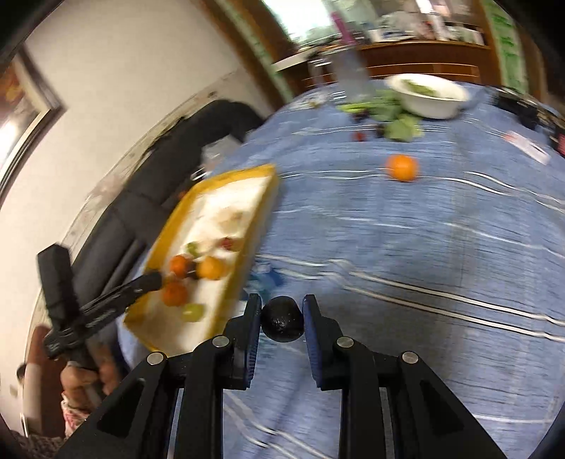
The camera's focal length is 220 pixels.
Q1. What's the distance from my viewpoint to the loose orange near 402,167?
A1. Depth: 20.8 cm.

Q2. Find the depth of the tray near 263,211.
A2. It's roughly 27.9 cm from the lens.

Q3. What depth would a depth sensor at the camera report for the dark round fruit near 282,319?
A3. 11.5 cm from the camera.

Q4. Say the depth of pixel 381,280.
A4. Pixel 381,280 sits about 17.5 cm away.

